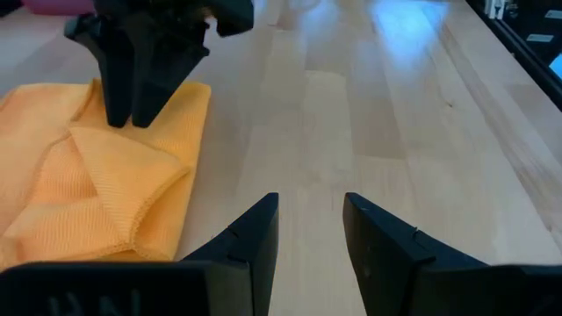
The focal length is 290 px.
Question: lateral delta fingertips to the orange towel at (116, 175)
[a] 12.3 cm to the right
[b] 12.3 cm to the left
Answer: [b] 12.3 cm to the left

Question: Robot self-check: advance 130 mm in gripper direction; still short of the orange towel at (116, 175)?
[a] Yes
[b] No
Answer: [b] No

